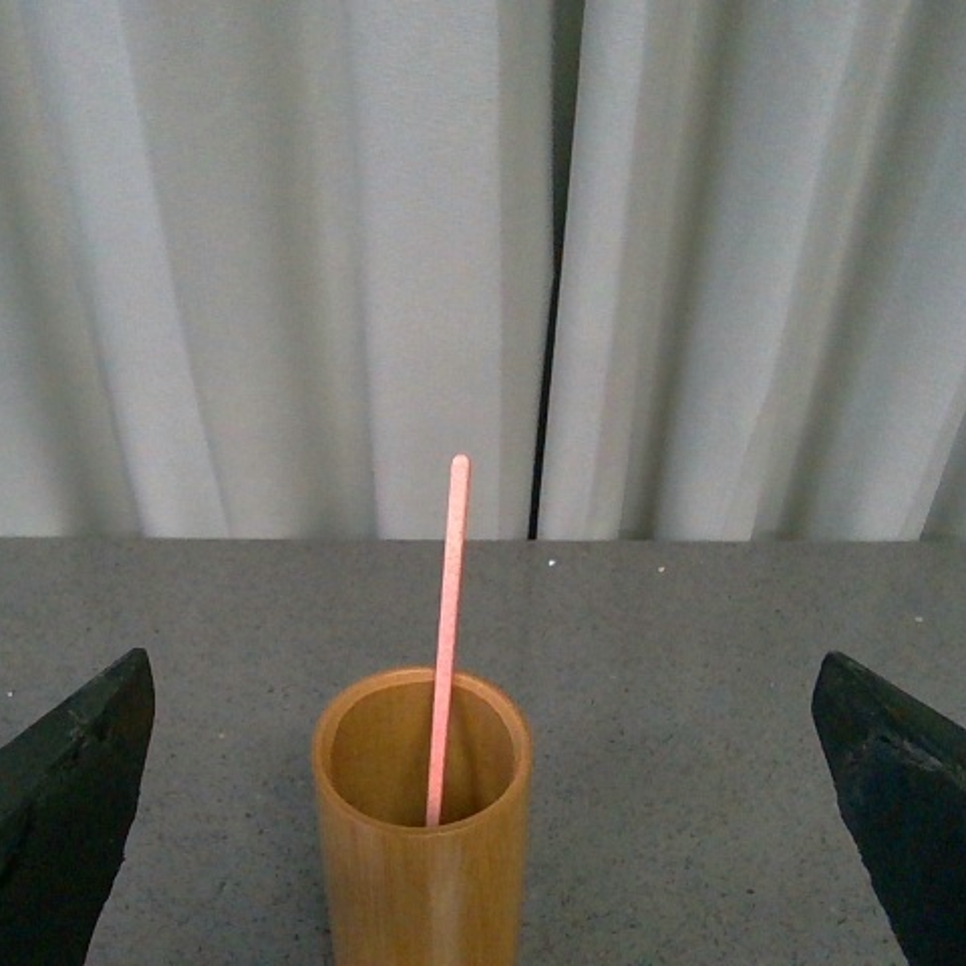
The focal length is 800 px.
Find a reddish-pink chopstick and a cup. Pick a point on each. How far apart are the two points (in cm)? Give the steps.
Reddish-pink chopstick: pixel (457, 492), depth ≈ 31.0 cm
Cup: pixel (417, 896), depth ≈ 27.1 cm
Offset in the image plane ≈ 13.8 cm
Depth offset = 31.0 − 27.1 = 3.9 cm
Distance = √(offset in the image plane² + depth offset²) = √(13.8² + 3.9²) = 14.3 cm
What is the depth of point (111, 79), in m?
0.468
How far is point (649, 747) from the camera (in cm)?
45.6
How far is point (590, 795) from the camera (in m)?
0.428
